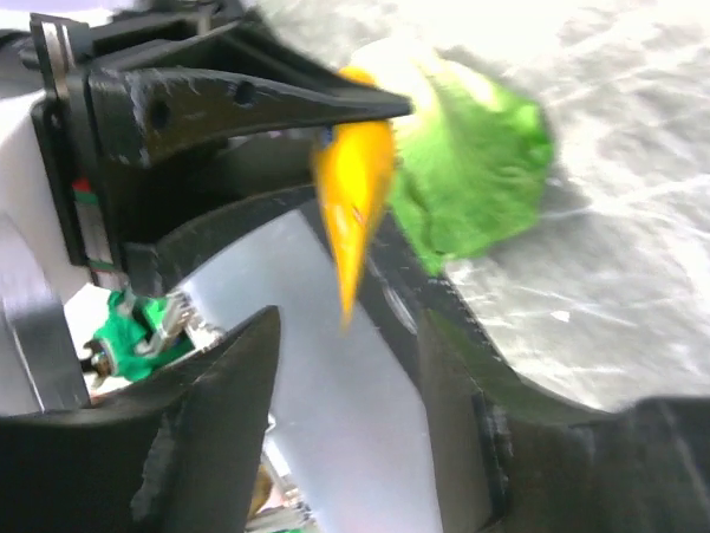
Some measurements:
Work out which of the spot at (397, 0) and the spot at (310, 317) is closer to the camera. Answer in a sentence.
The spot at (397, 0) is closer to the camera.
What's the distance from my viewpoint to the spot at (193, 124)? Tell me briefly.
Approximately 13.7 centimetres.
Need depth of the spot at (295, 422) from the camera. Answer in a sentence.
I'd estimate 70.7 centimetres.
how far away is the spot at (672, 140) from the camera in this shot
Answer in a sentence.
Its depth is about 28.2 centimetres.
Compute the depth of the spot at (281, 392) in camera coordinates. Tell me briefly.
Maybe 71.1 centimetres.
Depth of the spot at (580, 208) from the viewer? Answer in a sentence.
The spot at (580, 208) sits about 33.3 centimetres away.
